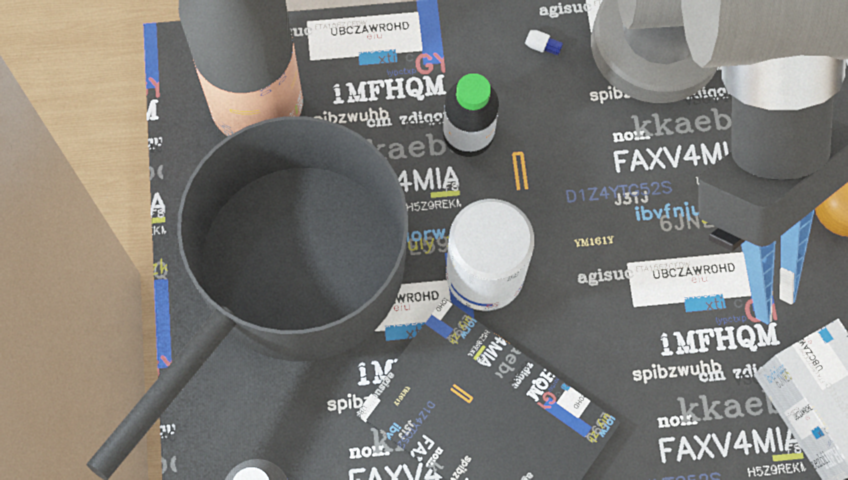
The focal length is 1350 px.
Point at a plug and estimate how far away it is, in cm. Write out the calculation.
Position in the image: (543, 42)
Endpoints: (527, 37), (560, 49)
Apparent span = sqrt((560 - 527)^2 + (49 - 37)^2) = 35 px
True span: about 3.5 cm
Depth = focal length * true span / apparent span = 1350 * 3.5 / 35 = 135.0 cm
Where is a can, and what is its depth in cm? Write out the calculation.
Position in the image: (488, 254)
Endpoints: (448, 250), (529, 259)
Apparent span = sqrt((529 - 448)^2 + (259 - 250)^2) = 81 px
True span: about 7.1 cm
Depth = focal length * true span / apparent span = 1350 * 7.1 / 81 = 118.3 cm
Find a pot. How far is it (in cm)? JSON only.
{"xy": [281, 253], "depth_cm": 127.9}
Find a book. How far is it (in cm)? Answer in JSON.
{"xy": [484, 407], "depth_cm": 123.0}
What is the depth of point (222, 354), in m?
1.252
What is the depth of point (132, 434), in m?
1.090
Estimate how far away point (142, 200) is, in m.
2.206
